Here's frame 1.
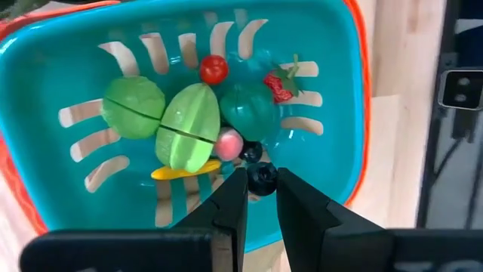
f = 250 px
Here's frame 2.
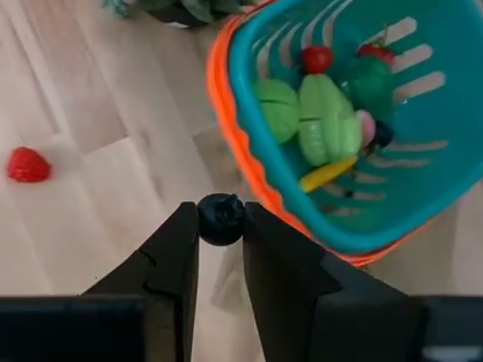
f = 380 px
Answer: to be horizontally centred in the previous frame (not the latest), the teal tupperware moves right.
